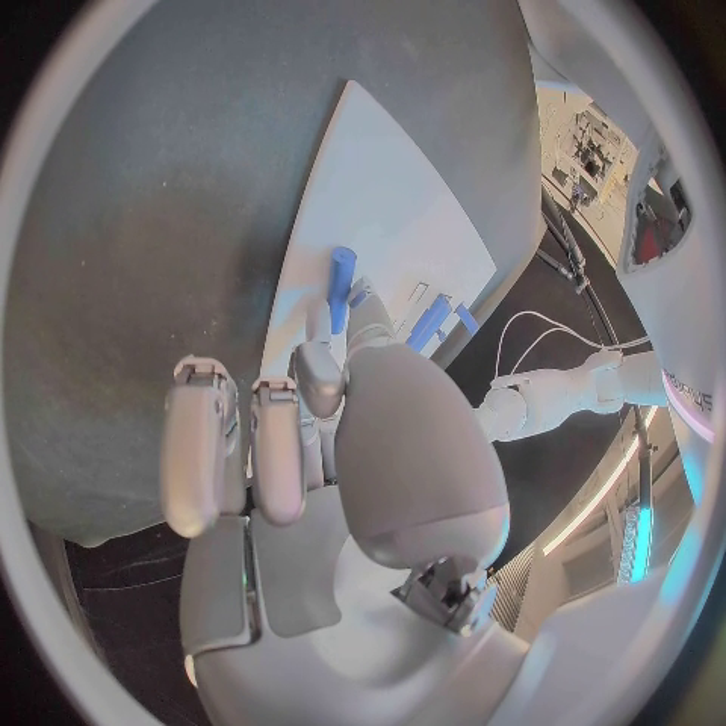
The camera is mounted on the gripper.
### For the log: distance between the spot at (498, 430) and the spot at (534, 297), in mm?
approximately 507 millimetres

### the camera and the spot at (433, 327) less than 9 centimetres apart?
no

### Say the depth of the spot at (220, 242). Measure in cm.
approximately 7.4 centimetres

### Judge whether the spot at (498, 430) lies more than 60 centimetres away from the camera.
no

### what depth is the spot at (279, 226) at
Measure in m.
approximately 0.088 metres

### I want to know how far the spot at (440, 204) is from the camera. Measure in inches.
approximately 5.2 inches

